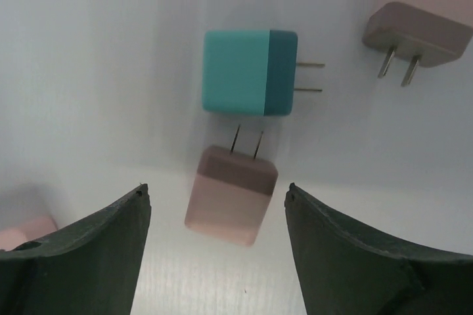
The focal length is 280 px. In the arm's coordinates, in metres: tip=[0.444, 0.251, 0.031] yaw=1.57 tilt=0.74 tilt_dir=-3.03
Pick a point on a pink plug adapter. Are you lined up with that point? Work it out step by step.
Pink plug adapter: pixel (422, 29)
Spot straight below the gripper: (218, 189)
Error right in the image ≈ 0.094 m
Error up in the image ≈ 0.078 m
Image right, in the arm's axes = (cos(yaw), sin(yaw)) = (cos(1.57), sin(1.57)) = (0.001, 1.000)
Image up, in the arm's axes = (-sin(yaw), cos(yaw)) = (-1.000, 0.001)
Move = error right × image right + error up × image up = 0.094 × (0.001, 1.000) + 0.078 × (-1.000, 0.001) = (-0.078, 0.094) m
New position = tip + move = (0.444, 0.251) + (-0.078, 0.094) = (0.366, 0.345) m
Length of the move = √((-0.078)² + 0.094²) = 0.122 m
Lined up (within 0.02 m)? 0.122 ≥ 0.02, so no
